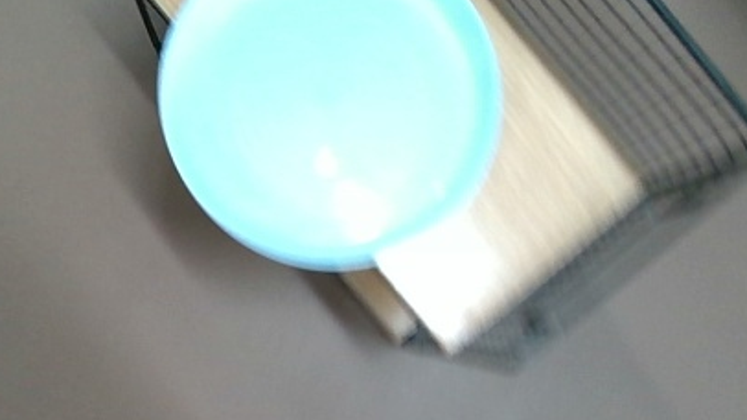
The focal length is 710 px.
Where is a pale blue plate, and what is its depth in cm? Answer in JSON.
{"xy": [328, 94], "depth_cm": 39.0}
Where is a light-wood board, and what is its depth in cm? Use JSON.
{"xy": [563, 140], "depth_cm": 41.2}
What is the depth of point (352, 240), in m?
0.39
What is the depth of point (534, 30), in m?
0.56
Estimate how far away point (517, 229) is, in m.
0.41
